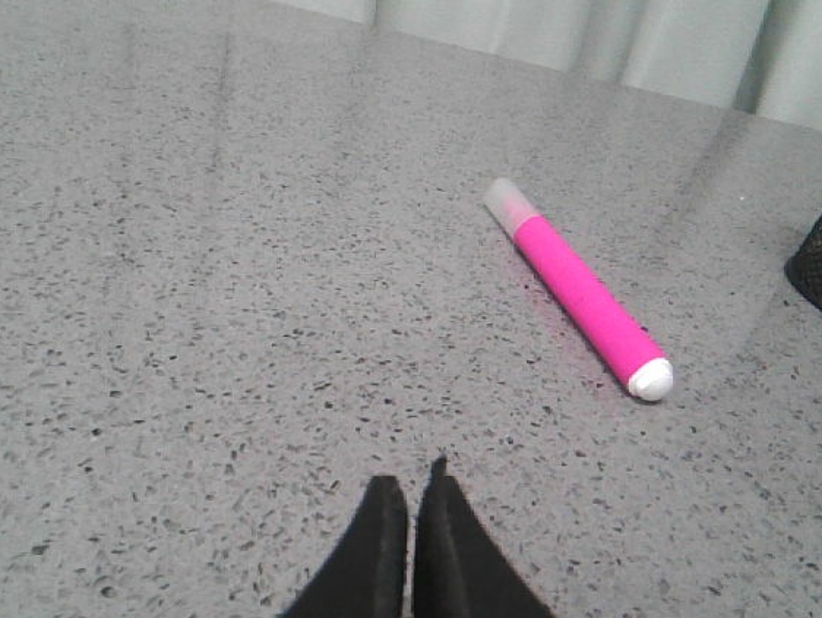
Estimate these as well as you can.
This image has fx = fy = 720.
The TCP must translate sideways to align with the pink pen, by 6 cm to the right.
For the fingertips to be even with the pink pen, the arm must advance 15 cm.
